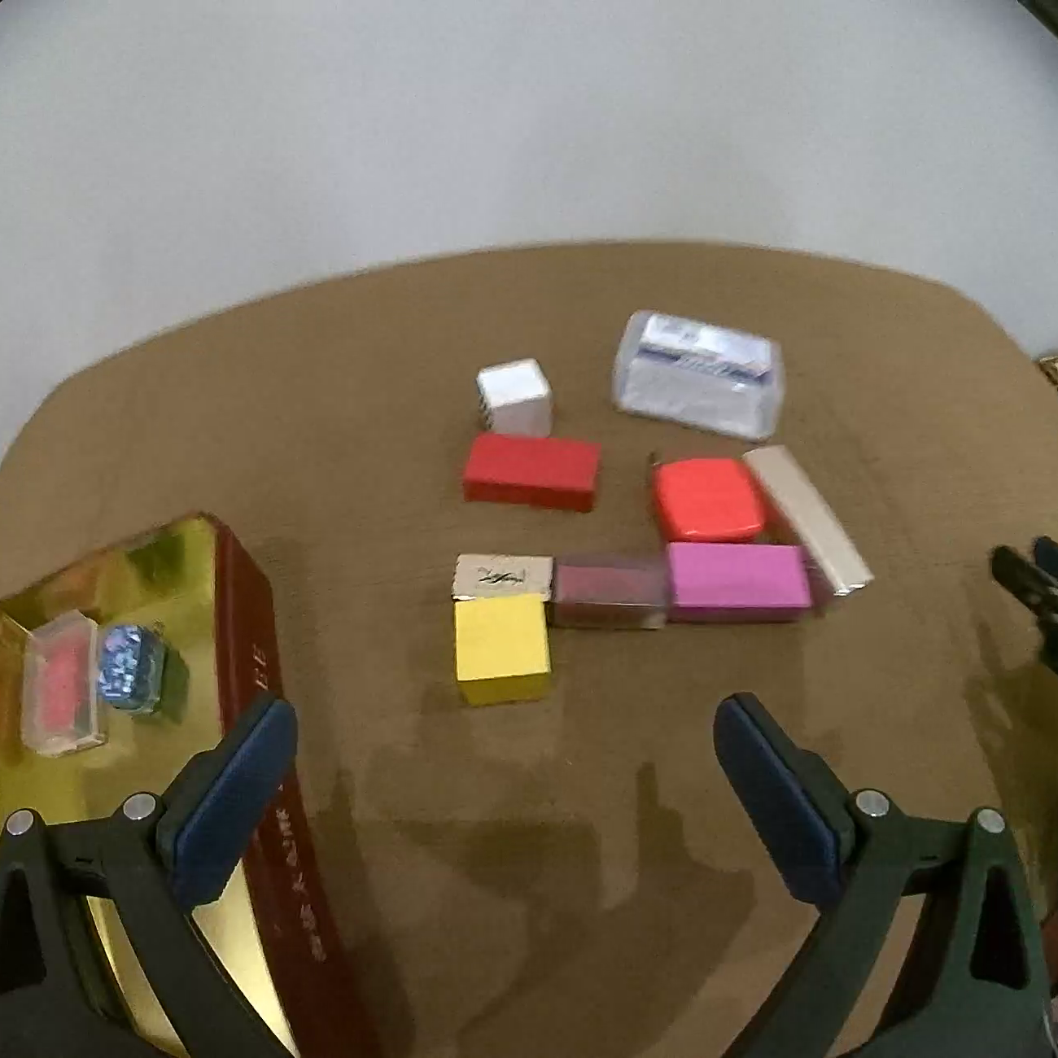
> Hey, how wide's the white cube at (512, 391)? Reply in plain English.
The real-world width of the white cube at (512, 391) is close to 3.3 centimetres.
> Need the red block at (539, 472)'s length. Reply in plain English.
Taking its longest dimension, the red block at (539, 472) measures about 5.7 centimetres.
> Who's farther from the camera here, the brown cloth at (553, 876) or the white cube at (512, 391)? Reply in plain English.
Between the brown cloth at (553, 876) and the white cube at (512, 391), the object deeper in the scene is the white cube.
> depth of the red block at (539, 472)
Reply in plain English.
The red block at (539, 472) has a depth from the camera of 21.7 centimetres.
